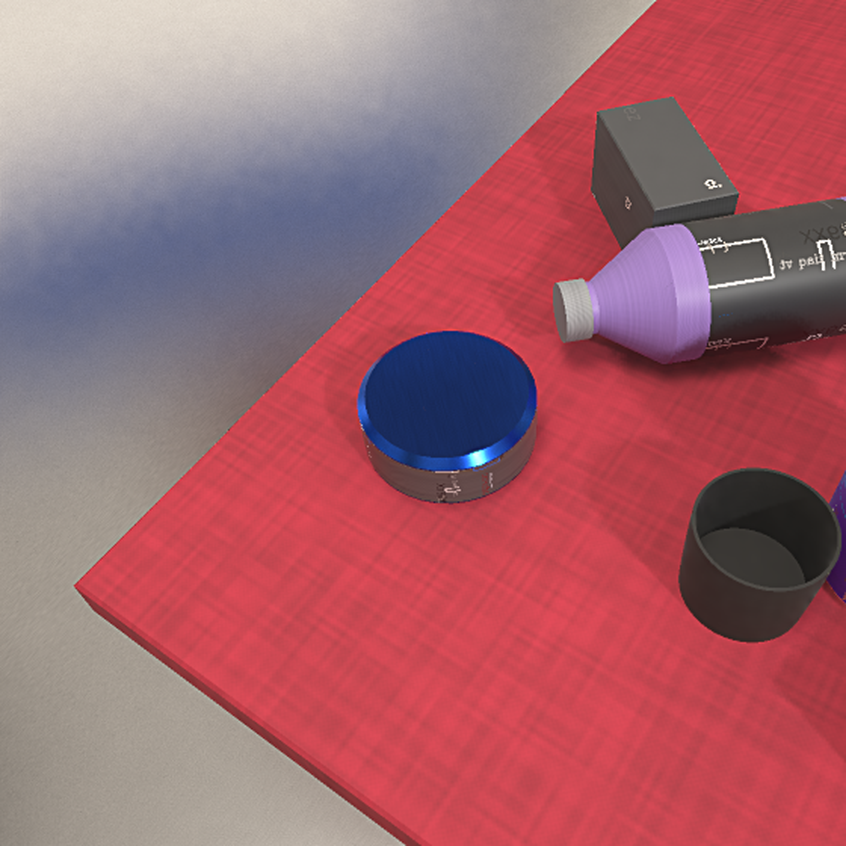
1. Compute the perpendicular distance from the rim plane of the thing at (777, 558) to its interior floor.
About 4.3 cm.
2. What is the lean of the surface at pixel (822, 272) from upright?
About 44°.
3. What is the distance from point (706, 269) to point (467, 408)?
About 12.8 cm.
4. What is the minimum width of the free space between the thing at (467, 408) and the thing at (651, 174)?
About 10.0 cm.
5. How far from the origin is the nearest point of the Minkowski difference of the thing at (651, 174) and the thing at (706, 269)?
About 0.4 cm.
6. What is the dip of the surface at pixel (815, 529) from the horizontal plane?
About 89°.
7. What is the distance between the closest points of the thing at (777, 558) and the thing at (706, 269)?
About 8.3 cm.
